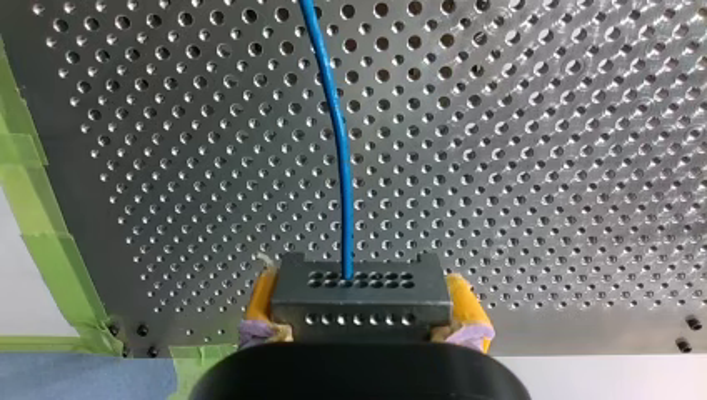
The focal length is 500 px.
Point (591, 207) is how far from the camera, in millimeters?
380 mm
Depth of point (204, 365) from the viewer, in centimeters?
50.2 cm
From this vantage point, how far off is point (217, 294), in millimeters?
448 mm
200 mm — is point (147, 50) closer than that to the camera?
No
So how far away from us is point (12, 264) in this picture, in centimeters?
43.7 cm
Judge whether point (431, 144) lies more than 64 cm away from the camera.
No
